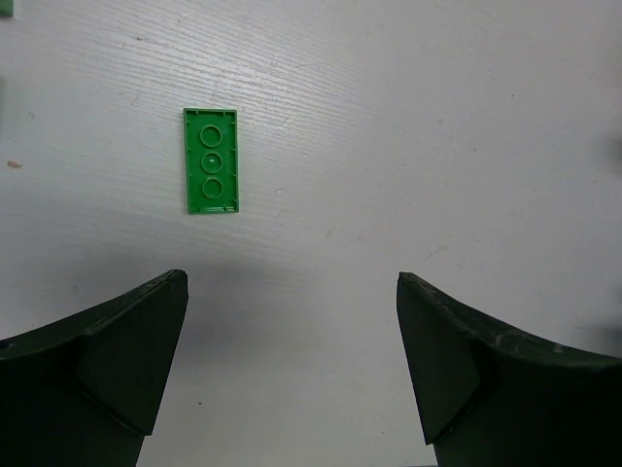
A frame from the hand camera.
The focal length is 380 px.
Query: the spot at (587, 287) further than 9 inches from cam
Return a boolean.
Result: True
Query: how far away is the spot at (508, 222) from the camera in this shot
In inches, please. Tell me briefly.
Result: The spot at (508, 222) lies at roughly 13.0 inches from the camera.
Query: What's the camera depth reading for the spot at (611, 302) (inches)? Tell me briefly.
Result: Looking through the camera, the spot at (611, 302) is about 15.5 inches away.
Query: Does the spot at (335, 431) lie beyond 7 inches of the camera? Return a boolean.
Result: True
Query: Depth estimate for the spot at (61, 26), please. In inches, please. Tell me briefly.
Result: Along the camera's viewing axis, the spot at (61, 26) is 8.2 inches out.
Query: Could you estimate how far the spot at (414, 269) is from the camera (inches)? Tell me briefly.
Result: Measured from the camera, the spot at (414, 269) is 12.2 inches away.
Query: Work out how far the spot at (611, 302) is from the spot at (227, 248). In inches, please. Tell me briefly.
Result: The spot at (611, 302) and the spot at (227, 248) are 15.7 inches apart.
Query: Can you tell how far the spot at (227, 248) is from the camera (inches)? Tell me briefly.
Result: In camera coordinates, the spot at (227, 248) has a depth of 10.3 inches.
